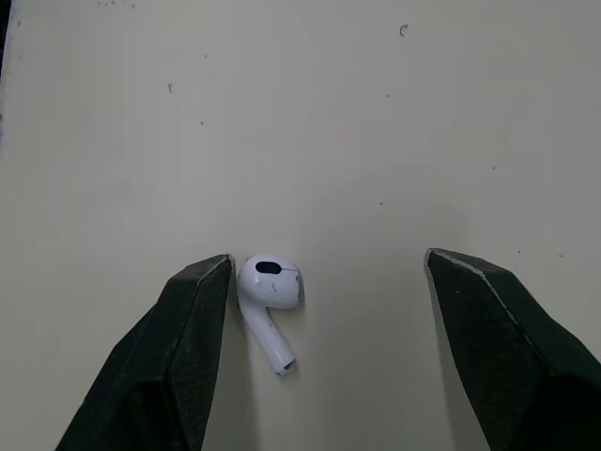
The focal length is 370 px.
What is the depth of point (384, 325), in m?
0.10
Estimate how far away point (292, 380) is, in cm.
9.9
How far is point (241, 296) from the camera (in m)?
0.10
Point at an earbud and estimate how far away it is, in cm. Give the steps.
Pixel: (268, 279)
Edges: (265, 355), (270, 257)
Apparent span = sqrt((270 - 265)^2 + (355 - 257)^2) = 98 px
Physical span: about 2.6 cm
Depth = focal length * physical span / apparent span = 370 * 2.6 / 98 = 9.8 cm
